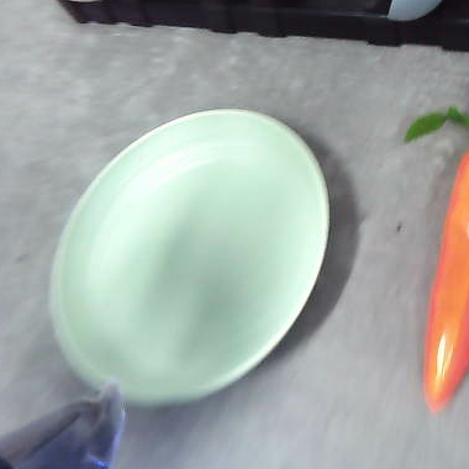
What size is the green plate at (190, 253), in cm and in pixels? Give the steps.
Actual span: about 19.9 cm
Opposite edges: (122, 390), (259, 115)
Span in pixels = sqrt((259 - 122)^2 + (390 - 115)^2) = 307 px
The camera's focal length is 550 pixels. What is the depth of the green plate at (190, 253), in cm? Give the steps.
Depth = focal length * actual span / span in pixels = 550 * 19.9 / 307 = 35.7 cm
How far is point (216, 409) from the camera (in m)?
0.34
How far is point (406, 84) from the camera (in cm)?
36.8
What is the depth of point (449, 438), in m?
0.29
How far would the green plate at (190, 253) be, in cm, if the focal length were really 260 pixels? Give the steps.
Depth = focal length * actual span / span in pixels = 260 * 19.9 / 307 = 16.9 cm
